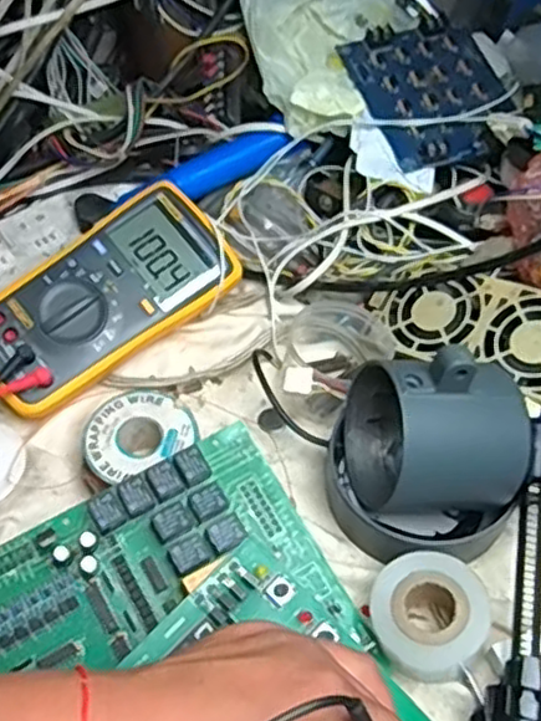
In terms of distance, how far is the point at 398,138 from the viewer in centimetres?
56.2

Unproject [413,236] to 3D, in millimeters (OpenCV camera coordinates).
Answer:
(95, -82, 537)

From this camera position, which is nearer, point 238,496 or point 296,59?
point 238,496

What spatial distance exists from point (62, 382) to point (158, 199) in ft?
0.465

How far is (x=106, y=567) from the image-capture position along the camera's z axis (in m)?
0.410

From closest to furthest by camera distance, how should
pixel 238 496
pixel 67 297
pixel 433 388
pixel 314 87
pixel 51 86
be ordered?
pixel 433 388
pixel 238 496
pixel 67 297
pixel 314 87
pixel 51 86

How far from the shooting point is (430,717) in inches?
15.75

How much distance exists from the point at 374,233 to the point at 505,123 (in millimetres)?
102

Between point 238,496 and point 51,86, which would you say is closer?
point 238,496

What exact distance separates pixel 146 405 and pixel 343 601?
0.532 ft

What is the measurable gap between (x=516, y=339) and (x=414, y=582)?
0.163 meters

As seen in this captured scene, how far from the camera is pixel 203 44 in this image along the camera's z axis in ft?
2.050

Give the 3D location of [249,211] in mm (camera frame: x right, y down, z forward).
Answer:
(-17, -113, 602)

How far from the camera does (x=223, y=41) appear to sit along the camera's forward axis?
2.062 ft

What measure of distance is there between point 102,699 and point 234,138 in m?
0.434

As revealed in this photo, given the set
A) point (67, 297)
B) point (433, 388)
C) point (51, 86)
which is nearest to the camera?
point (433, 388)

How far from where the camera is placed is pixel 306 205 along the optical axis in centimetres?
58.9

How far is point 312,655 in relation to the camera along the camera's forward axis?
1.006 feet

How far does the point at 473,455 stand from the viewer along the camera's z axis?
410 millimetres

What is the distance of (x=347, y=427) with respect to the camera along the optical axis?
459mm

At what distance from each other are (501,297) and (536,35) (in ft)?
0.712

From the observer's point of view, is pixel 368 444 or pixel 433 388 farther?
pixel 368 444

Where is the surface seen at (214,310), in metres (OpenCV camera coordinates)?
(-0.040, -0.035, 0.553)
